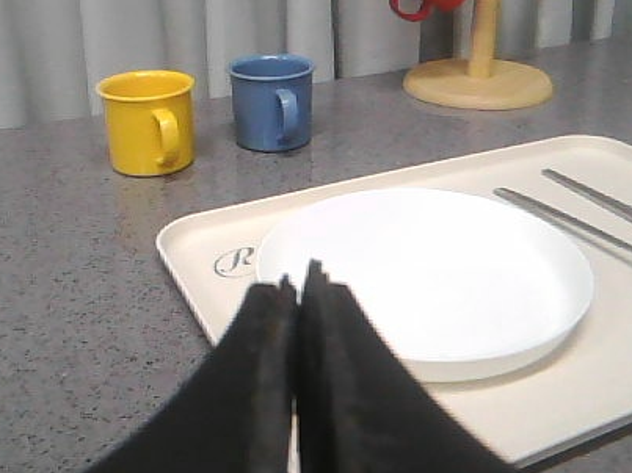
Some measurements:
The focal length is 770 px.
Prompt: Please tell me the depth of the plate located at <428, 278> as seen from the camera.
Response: 45.9 centimetres.

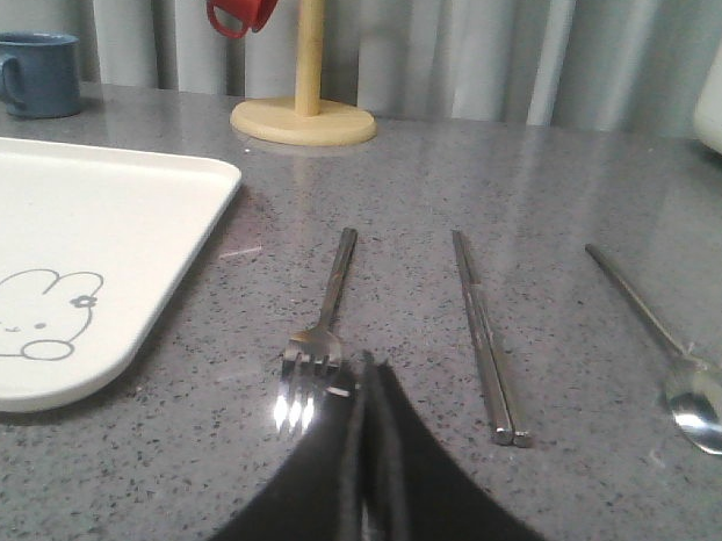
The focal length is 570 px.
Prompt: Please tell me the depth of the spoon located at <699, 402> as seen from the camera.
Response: 24.4 centimetres.

